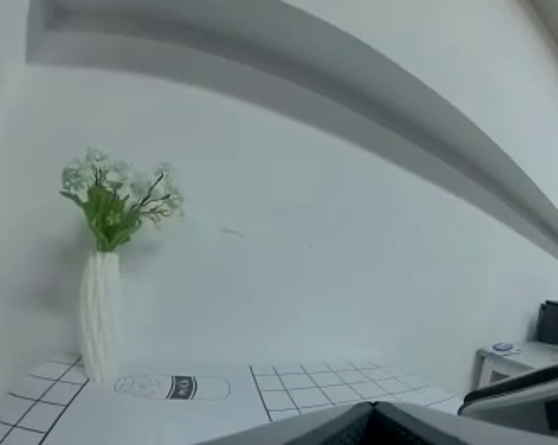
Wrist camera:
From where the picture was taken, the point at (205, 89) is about 57.4 centimeters away.
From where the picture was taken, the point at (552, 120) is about 84.6 centimeters away.
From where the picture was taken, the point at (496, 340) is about 76.8 centimeters away.
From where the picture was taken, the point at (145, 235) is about 51.7 centimeters away.
